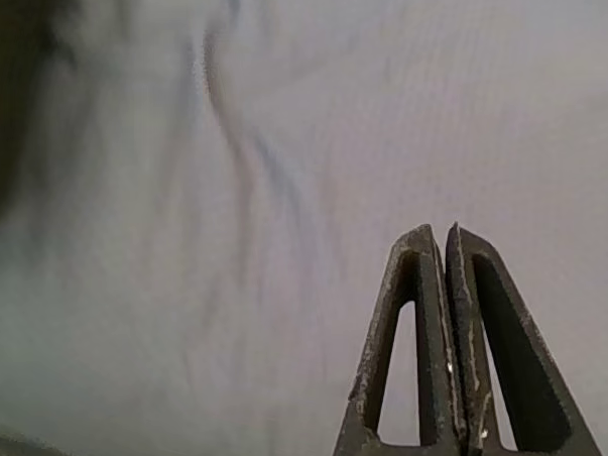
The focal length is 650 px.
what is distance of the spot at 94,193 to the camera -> About 39.7cm.
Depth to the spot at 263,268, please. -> About 37.0cm.
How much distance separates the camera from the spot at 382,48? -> Roughly 41.8cm.
